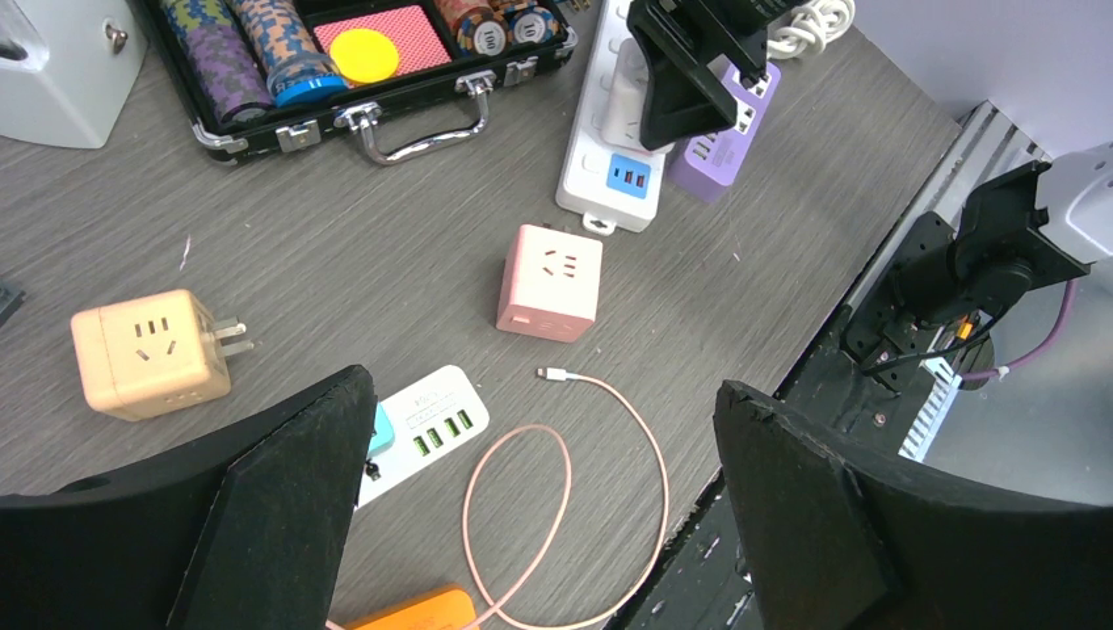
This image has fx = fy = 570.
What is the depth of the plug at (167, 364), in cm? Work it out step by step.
Actual size ~ 6.6 cm
Edges: (152, 295), (177, 408)
Size in pixels = sqrt((177 - 152)**2 + (408 - 295)**2) = 116 px
Distance from the camera = focal length * actual size / size in pixels = 570 * 6.6 / 116 = 32.4 cm
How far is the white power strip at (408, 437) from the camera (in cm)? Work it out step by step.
Actual size ~ 4.8 cm
Edges: (386, 401), (426, 466)
Size in pixels = sqrt((426 - 386)**2 + (466 - 401)**2) = 76 px
Distance from the camera = focal length * actual size / size in pixels = 570 * 4.8 / 76 = 36.0 cm
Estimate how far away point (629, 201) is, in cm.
44.9
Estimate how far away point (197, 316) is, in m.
0.319
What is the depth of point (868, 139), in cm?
58.7
